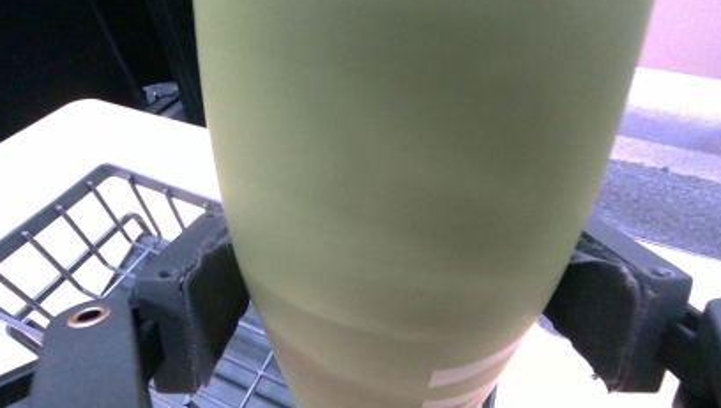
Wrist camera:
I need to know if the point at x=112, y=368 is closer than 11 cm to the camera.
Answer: Yes.
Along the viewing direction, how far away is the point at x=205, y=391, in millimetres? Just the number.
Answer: 210
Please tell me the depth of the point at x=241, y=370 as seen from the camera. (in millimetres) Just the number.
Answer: 215
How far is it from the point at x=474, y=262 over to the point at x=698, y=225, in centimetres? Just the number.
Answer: 159.4
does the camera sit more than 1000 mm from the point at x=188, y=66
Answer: Yes.
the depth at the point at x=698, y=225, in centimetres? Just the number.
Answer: 123.1
